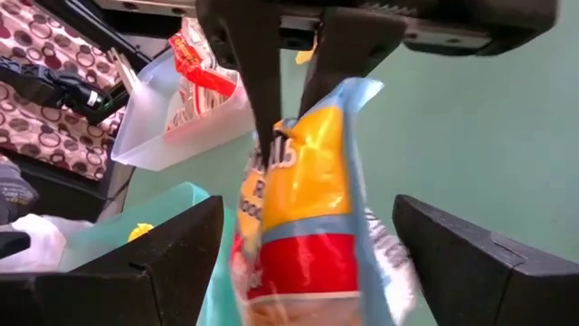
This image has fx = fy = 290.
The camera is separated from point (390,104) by 28.2 cm.
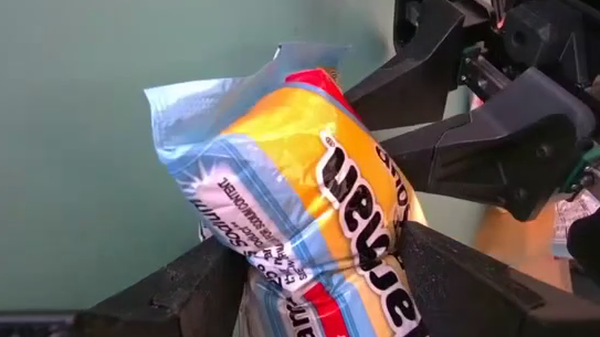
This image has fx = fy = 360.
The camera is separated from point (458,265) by 7.6 cm.
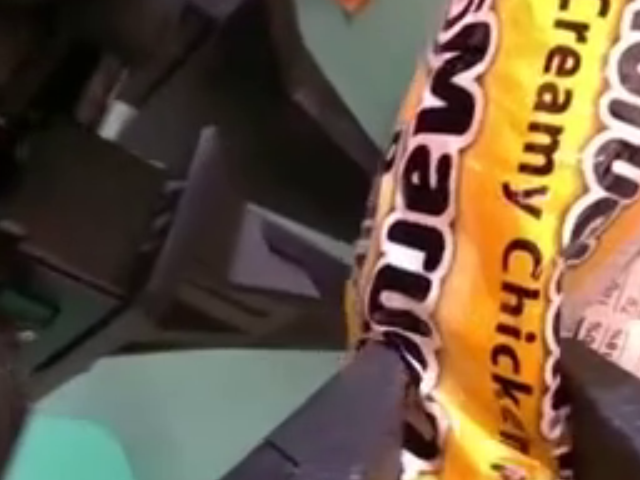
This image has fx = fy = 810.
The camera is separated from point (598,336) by 9.6 cm.
